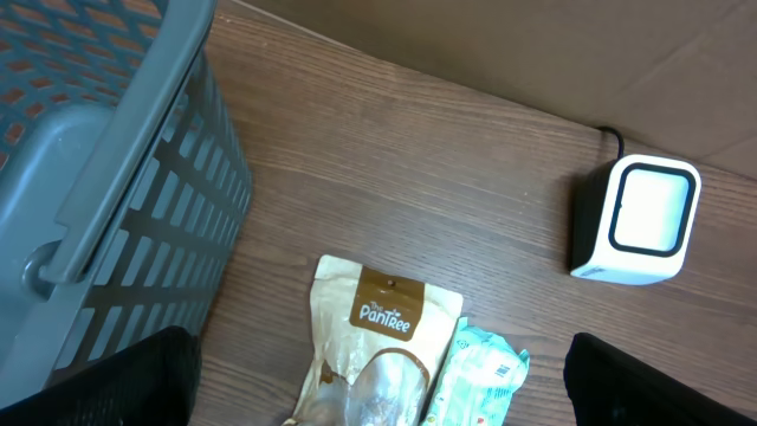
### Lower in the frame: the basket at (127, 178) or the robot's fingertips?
the robot's fingertips

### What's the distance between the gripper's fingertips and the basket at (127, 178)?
11 centimeters

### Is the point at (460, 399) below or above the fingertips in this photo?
below

